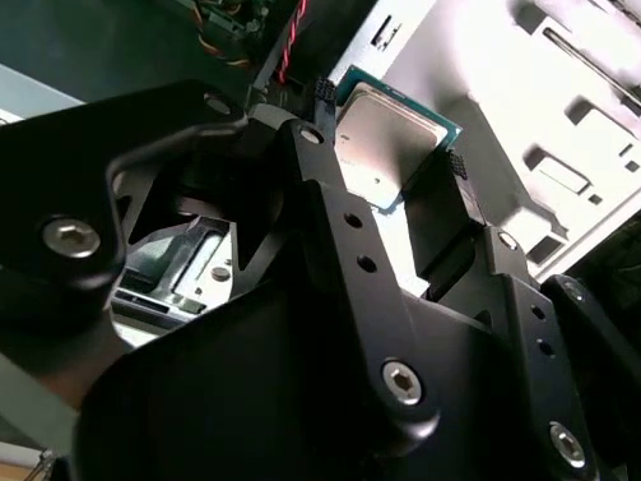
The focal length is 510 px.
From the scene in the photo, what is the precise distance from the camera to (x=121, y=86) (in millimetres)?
219

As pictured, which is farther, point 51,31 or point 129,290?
point 129,290

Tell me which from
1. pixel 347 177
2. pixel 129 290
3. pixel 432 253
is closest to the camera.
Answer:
pixel 432 253

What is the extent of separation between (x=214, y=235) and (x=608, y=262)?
169.7cm

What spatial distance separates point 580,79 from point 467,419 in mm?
350

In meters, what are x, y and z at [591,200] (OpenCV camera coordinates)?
(0.241, -0.035, 0.436)

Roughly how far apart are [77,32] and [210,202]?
0.553 ft

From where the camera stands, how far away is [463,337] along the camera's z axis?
0.09 m

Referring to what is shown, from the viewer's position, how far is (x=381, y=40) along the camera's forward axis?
0.548 feet

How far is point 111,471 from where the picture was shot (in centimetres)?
5.3

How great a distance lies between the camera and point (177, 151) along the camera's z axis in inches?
3.80

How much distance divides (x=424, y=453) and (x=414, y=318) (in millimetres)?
26

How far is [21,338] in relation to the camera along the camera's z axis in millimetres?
65

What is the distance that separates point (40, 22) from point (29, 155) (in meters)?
0.18

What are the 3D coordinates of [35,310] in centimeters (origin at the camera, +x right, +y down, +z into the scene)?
(-3.5, 0.9, 6.4)

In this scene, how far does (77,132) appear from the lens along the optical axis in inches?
3.27

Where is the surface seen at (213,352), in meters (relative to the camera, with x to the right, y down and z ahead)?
(-0.014, 0.015, 0.067)

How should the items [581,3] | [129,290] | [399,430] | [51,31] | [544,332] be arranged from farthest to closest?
[581,3], [129,290], [51,31], [544,332], [399,430]

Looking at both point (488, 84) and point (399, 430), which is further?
point (488, 84)

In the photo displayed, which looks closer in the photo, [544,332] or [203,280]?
[544,332]

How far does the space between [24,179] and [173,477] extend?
0.149 ft

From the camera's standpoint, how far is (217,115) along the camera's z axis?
10.7cm

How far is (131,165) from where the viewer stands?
86 mm
